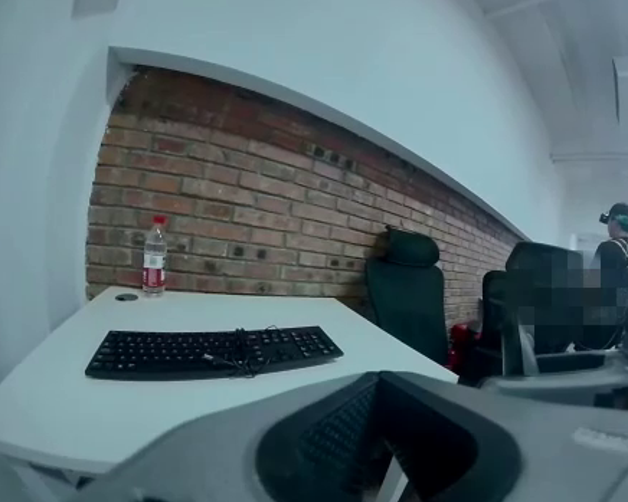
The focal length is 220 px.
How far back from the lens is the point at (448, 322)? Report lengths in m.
1.259 metres.
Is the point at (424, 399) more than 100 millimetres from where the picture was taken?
No
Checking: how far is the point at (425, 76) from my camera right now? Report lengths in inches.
Somewhere near 30.5 inches.
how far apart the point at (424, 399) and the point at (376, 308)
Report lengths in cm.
They're about 72.0 centimetres apart.
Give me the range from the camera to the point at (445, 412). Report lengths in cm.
Its depth is about 5.4 centimetres.
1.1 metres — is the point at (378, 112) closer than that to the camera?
Yes
